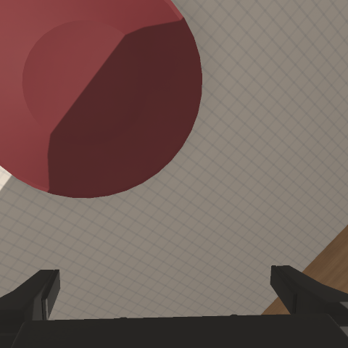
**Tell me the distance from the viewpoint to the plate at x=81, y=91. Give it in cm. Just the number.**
29

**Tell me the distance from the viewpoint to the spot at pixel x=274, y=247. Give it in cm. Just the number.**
41

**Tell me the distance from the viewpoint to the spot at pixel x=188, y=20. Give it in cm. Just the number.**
30

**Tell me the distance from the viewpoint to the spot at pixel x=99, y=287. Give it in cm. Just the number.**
37

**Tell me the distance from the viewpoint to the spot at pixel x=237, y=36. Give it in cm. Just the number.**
31

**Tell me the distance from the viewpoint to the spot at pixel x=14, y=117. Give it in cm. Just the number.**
28

